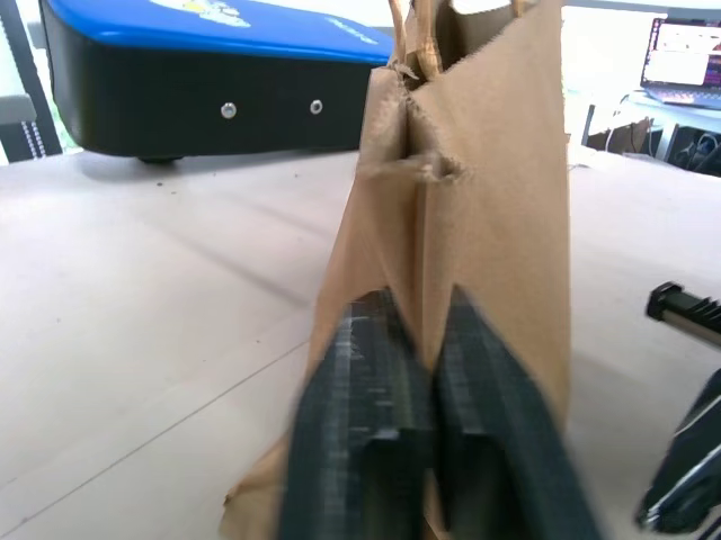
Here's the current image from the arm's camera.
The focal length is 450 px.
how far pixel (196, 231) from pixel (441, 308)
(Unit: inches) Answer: Somewhere around 11 in.
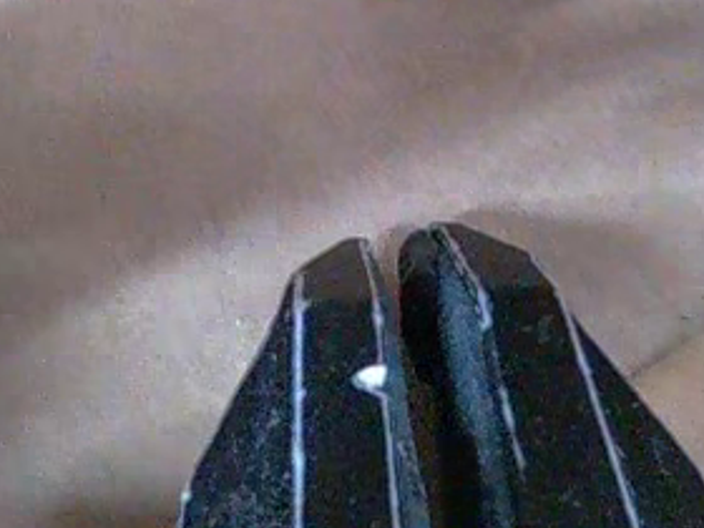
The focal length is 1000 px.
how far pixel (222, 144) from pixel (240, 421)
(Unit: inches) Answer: Somewhere around 2 in.
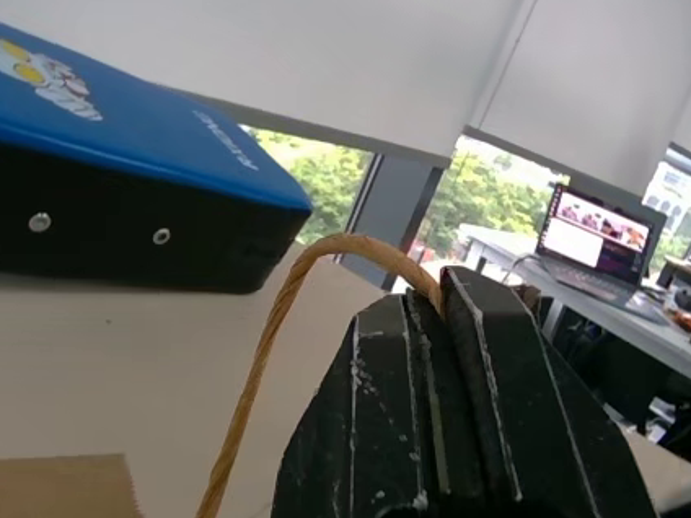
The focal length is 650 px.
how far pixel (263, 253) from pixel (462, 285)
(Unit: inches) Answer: Somewhere around 18 in.
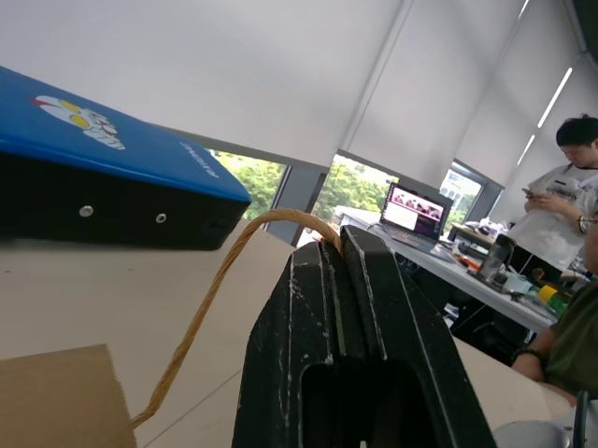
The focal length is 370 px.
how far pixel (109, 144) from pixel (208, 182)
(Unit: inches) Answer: Somewhere around 5 in.
